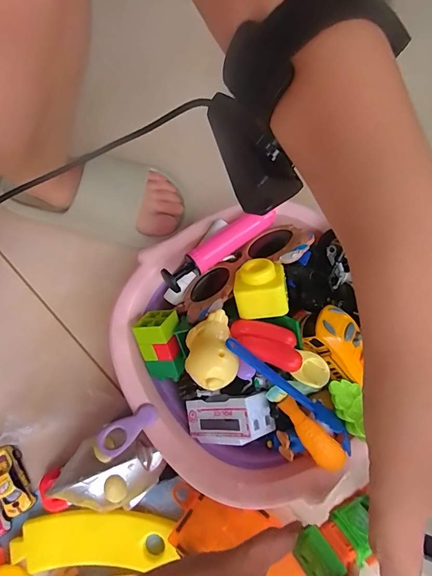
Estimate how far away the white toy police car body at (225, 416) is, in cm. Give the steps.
Edges: (188, 423), (274, 419)
Physical size ≈ 7.7 cm
Size in the image = √((274 - 188)² + (423 - 419)²) = 86 px
Focal length ≈ 380 px
Depth = focal length · physical size / size in the image = 380 · 7.7 / 86 = 34.0 cm
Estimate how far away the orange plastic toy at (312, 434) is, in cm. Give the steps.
Edges: (284, 399), (340, 469)
Physical size ≈ 7.4 cm
Size in the image = √((340 - 284)² + (469 - 399)²) = 90 px
Depth = focal length · physical size / size in the image = 380 · 7.4 / 90 = 31.2 cm
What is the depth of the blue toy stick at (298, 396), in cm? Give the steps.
Edges: (230, 337), (350, 443)
Physical size ≈ 13.3 cm
Size in the image = √((350 - 230)² + (443 - 337)²) = 160 px
Depth = focal length · physical size / size in the image = 380 · 13.3 / 160 = 31.6 cm
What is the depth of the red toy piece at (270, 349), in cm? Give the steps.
Edges: (230, 326), (302, 358)
Physical size ≈ 6.8 cm
Size in the image = √((302 - 230)² + (358 - 326)²) = 79 px
Depth = focal length · physical size / size in the image = 380 · 6.8 / 79 = 32.7 cm
